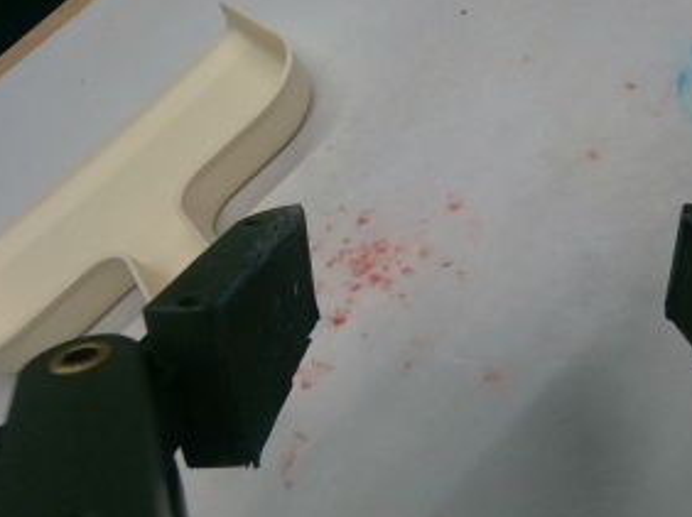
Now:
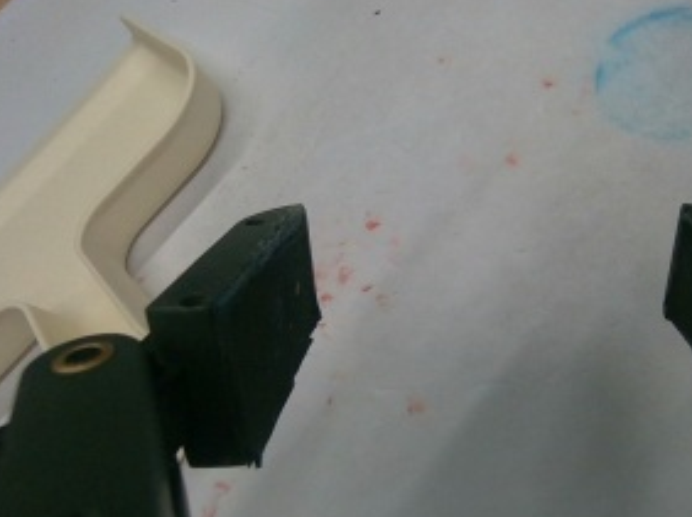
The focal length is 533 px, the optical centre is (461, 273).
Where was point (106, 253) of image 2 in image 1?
[201, 215]
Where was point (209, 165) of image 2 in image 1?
[297, 143]
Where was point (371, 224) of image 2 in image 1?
[453, 205]
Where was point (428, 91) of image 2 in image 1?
[512, 87]
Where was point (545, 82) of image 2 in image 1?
[629, 84]
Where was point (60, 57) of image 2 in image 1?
[155, 38]
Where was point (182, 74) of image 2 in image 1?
[275, 58]
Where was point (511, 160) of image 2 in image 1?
[592, 154]
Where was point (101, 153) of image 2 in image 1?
[193, 126]
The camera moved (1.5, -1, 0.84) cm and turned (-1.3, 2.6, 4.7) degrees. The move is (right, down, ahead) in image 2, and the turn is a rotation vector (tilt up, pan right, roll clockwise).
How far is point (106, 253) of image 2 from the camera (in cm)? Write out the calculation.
In image 1: (201, 215)
Lens distortion: small
Without the rotation = (201, 215) rotated by (1.3, -2.6, -4.7) degrees = (165, 224)
Shift in x = 165 - 106 = 59 px
Pixels from centre = 165 - 461 = -296 px
Depth = (focal length * move right - pixels from centre * move ahead) / shift = (533 * 1.5 - (-296) * 0.84) / 59 = (799.5 - (-248.64)) / 59 = 1048.14 / 59 = 17.8 cm
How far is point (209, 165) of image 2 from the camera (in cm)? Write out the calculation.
In image 1: (297, 143)
Lens distortion: small
Without the rotation = (297, 143) rotated by (1.3, -2.6, -4.7) degrees = (258, 143)
Shift in x = 258 - 209 = 49 px
Pixels from centre = 258 - 461 = -203 px
Depth = (focal length * move right - pixels from centre * move ahead) / shift = (533 * 1.5 - (-203) * 0.84) / 49 = (799.5 - (-170.52)) / 49 = 970.02 / 49 = 19.8 cm
